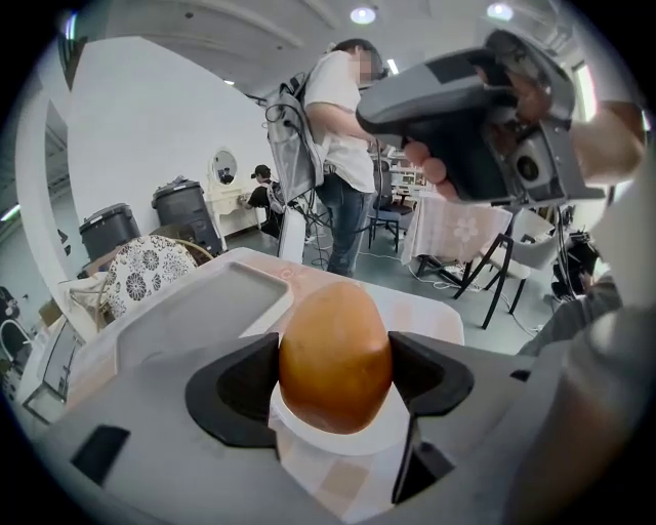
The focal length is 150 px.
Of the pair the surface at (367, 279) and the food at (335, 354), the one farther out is the surface at (367, 279).
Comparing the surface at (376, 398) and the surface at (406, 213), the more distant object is the surface at (406, 213).
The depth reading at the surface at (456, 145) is 2.4 inches.
